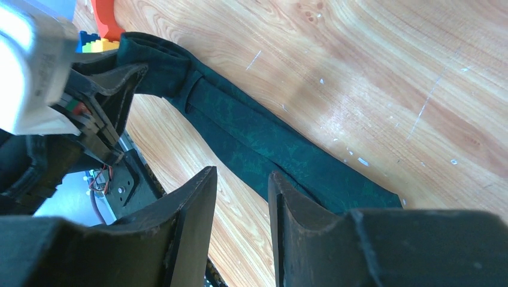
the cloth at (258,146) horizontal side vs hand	Right
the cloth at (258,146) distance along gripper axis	0.07 metres
